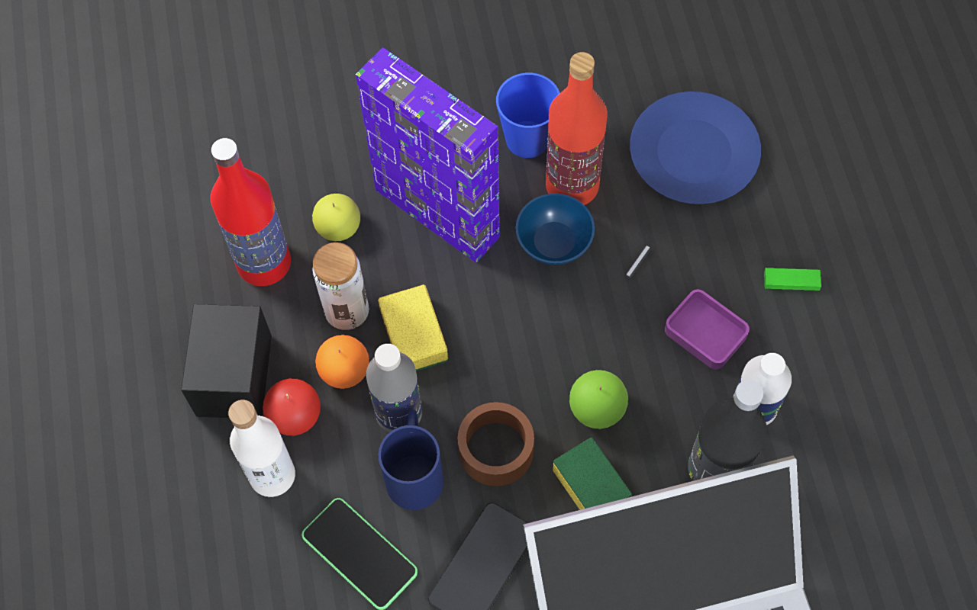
### What depth would a depth sensor at the camera report for the spot at pixel [975, 184]?
Close to 2.01 m.

### Are the camera and the phone located at [359, 553] less than 0.9 m apart?
Nope.

### Find the distance between the mug located at [411, 463] and the camera.
Close to 1.84 m.

### Which is closest to the camera between the spot at pixel [556, 252] and the spot at pixel [772, 540]?
The spot at pixel [772, 540], I think.

### So how far away from us is the spot at pixel [411, 460] in this picture?
Roughly 1.85 m from the viewpoint.

### Tell me the distance from the camera to the spot at pixel [535, 127].
Approximately 1.94 m.

